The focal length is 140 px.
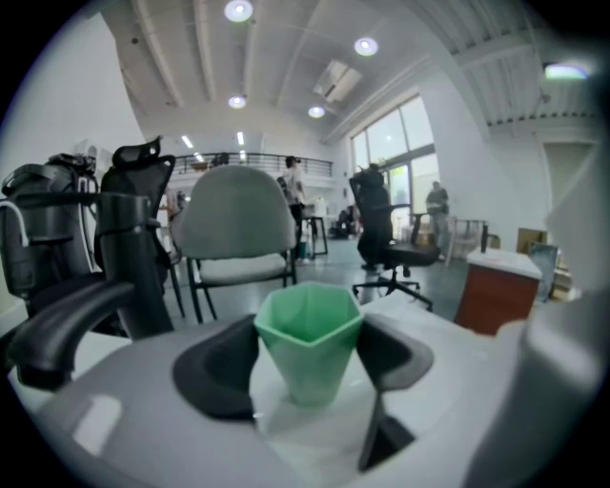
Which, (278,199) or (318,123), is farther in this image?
(318,123)

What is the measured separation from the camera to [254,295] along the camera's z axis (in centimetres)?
140.0

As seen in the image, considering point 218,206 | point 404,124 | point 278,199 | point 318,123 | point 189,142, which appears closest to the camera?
point 218,206

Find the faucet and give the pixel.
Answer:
[57, 334]

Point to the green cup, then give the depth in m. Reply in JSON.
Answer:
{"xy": [308, 334], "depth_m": 0.125}

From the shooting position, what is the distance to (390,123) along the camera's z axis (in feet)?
11.198

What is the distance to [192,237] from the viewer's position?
14.74 inches

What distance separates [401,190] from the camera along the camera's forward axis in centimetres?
368.8

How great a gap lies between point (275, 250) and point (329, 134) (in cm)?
662.2

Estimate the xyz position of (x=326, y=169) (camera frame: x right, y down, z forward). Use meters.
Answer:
(0.912, -3.424, 6.099)

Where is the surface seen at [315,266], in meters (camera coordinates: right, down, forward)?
(0.127, 0.331, 2.106)

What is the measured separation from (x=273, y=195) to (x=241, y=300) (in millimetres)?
1244

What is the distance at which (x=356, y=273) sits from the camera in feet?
5.872

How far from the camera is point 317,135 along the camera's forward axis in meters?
5.507

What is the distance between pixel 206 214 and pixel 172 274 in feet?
3.131

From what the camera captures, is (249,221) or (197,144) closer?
(249,221)

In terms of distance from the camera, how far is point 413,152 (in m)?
3.030

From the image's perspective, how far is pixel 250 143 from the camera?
190.27 inches

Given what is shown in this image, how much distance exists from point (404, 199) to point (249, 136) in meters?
6.017
